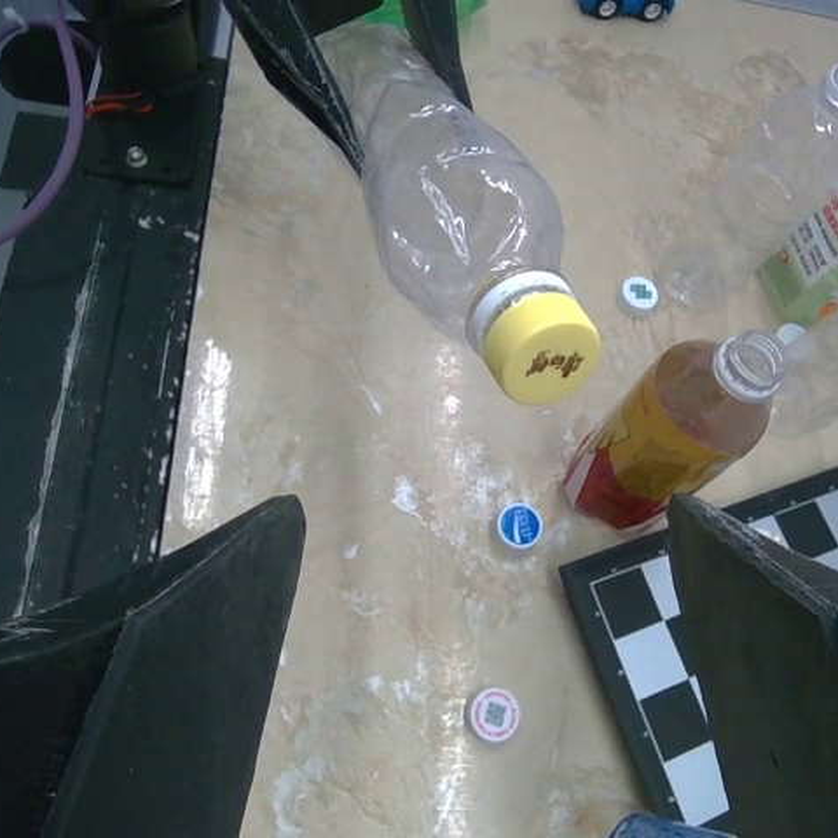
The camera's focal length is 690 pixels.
Q: The bottle located at column 467, row 217 vs. the white cap located at column 494, row 707: which is farther from the gripper fingertips?
A: The white cap.
Q: Quick one: is the yellow cap located at column 543, row 341 right or left of the gripper in the frame?
A: Right.
Q: The white cap located at column 494, row 707 is the goal; which way does the yellow cap located at column 543, row 341 move relative to the camera: farther or closer?
A: Farther.
Q: Down or up in the picture: which way must the white cap located at column 494, row 707 go to end up at the yellow cap located at column 543, row 341?
A: Up.
